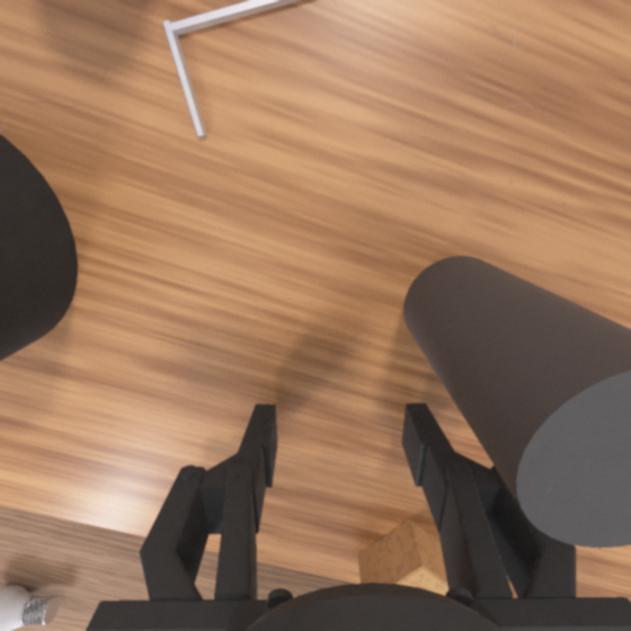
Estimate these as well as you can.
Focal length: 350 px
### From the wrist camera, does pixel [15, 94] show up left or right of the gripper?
Left

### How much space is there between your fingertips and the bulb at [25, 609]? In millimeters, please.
Approx. 192 mm

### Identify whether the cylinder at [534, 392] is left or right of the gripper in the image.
Right

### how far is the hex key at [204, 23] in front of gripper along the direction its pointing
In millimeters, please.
Approx. 8 mm

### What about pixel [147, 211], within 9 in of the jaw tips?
Yep

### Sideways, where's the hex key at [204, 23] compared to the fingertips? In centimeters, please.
4 cm to the left

